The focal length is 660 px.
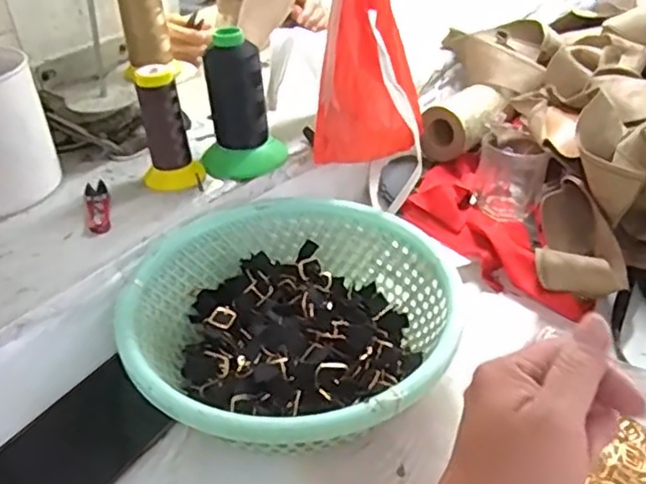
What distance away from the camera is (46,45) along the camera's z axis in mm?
740

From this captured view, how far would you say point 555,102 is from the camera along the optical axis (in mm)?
733

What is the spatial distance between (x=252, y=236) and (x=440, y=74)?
0.406 m

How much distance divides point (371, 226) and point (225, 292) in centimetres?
14.8

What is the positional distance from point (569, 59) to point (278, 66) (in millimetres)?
328

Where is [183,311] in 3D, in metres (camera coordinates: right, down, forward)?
(-0.124, 0.063, 0.600)

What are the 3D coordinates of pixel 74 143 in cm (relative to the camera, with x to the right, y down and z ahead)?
(-28.4, -11.3, 77.5)

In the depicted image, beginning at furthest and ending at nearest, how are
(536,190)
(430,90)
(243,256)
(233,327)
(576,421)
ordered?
(430,90) > (536,190) > (243,256) > (233,327) > (576,421)

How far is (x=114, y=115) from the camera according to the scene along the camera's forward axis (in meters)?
0.780

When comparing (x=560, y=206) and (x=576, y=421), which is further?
(x=560, y=206)

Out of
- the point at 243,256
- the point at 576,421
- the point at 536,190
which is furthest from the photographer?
the point at 536,190

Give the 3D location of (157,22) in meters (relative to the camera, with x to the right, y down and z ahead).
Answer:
(-0.178, -0.237, 0.724)

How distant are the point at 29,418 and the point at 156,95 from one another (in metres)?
0.301

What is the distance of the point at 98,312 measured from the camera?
551mm

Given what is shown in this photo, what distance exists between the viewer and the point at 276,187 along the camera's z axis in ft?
2.292

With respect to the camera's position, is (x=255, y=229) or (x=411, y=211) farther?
(x=411, y=211)

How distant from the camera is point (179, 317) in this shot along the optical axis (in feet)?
1.946

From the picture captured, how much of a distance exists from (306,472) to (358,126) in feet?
1.115

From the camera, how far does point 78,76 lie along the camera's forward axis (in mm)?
775

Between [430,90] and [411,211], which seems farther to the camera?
[430,90]

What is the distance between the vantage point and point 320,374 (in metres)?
0.479

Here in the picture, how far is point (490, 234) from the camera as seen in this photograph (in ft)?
2.244

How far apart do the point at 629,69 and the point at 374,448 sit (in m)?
0.491
